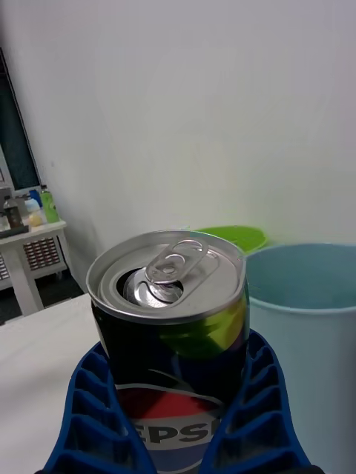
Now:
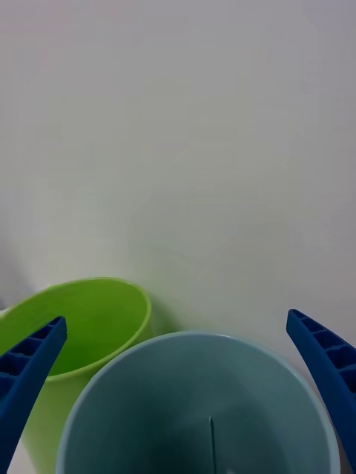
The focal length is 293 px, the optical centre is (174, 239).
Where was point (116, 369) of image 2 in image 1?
[252, 258]
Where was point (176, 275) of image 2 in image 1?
[287, 212]
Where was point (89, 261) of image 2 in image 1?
[211, 220]
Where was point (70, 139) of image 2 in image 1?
[203, 127]
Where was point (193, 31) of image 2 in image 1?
[304, 36]
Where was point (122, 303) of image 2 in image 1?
[242, 241]
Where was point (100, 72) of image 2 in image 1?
[231, 75]
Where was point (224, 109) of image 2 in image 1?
[326, 82]
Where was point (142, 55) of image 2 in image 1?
[265, 58]
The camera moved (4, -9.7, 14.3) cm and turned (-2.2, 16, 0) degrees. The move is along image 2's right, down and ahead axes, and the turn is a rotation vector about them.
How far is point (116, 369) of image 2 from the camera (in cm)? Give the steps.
In image 1: (252, 258)
Lens distortion: small
Without the rotation = (252, 258) rotated by (2.2, -16, 0) degrees = (168, 246)
Shift in y = 246 - 369 = -123 px
Pixels from centre = 246 - 239 = 7 px
Depth = (focal length * move down - pixels from centre * move ahead) / shift = (293 * (-9.7) - 7 * 14.3) / (-123) = (-2842.1 - 100.1) / (-123) = -2942.2 / (-123) = 23.9 cm
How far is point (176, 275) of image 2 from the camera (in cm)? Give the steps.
In image 1: (287, 212)
Lens distortion: small
Without the rotation = (287, 212) rotated by (2.2, -16, 0) degrees = (200, 203)
Shift in y = 203 - 275 = -72 px
Pixels from centre = 203 - 239 = -36 px
Depth = (focal length * move down - pixels from centre * move ahead) / shift = (293 * (-9.7) - (-36) * 14.3) / (-72) = (-2842.1 - (-514.8)) / (-72) = -2327.3 / (-72) = 32.3 cm
